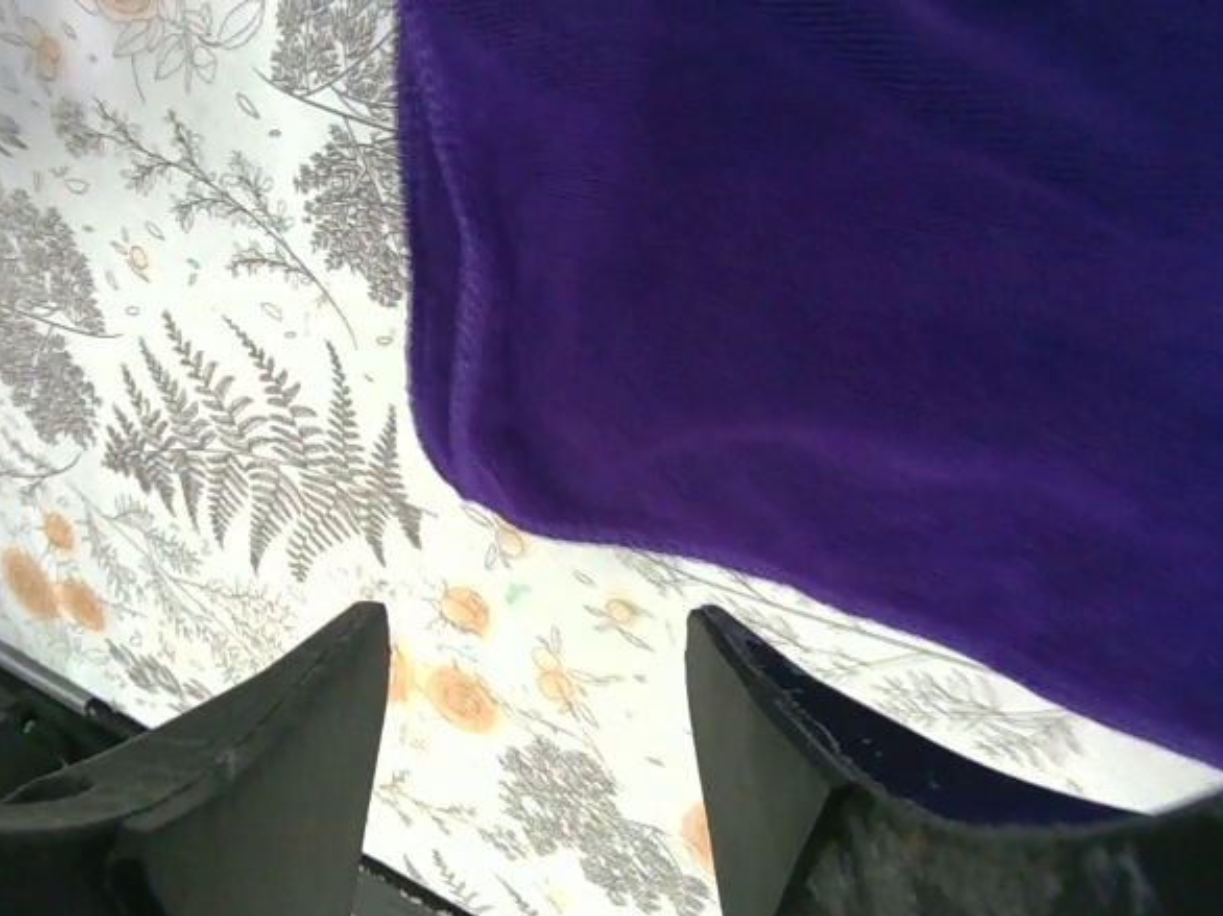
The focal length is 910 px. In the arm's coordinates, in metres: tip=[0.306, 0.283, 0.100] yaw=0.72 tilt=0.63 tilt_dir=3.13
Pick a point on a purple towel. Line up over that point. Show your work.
Purple towel: at (917, 301)
Where the gripper would land: (716, 432)
Error right in the image ≈ 0.039 m
Error up in the image ≈ 0.037 m
Image right, in the arm's axes = (cos(yaw), sin(yaw)) = (cos(0.72), sin(0.72)) = (0.752, 0.659)
Image up, in the arm's axes = (-sin(yaw), cos(yaw)) = (-0.659, 0.752)
Move = error right × image right + error up × image up = 0.039 × (0.752, 0.659) + 0.037 × (-0.659, 0.752) = (0.005, 0.054) m
Goal = tip + move = (0.306, 0.283) + (0.005, 0.054) = (0.311, 0.337) m
Distance to move = √(0.005² + 0.054²) = 0.054 m
Lined up already (within 0.02 m)? 0.054 ≥ 0.02, so no
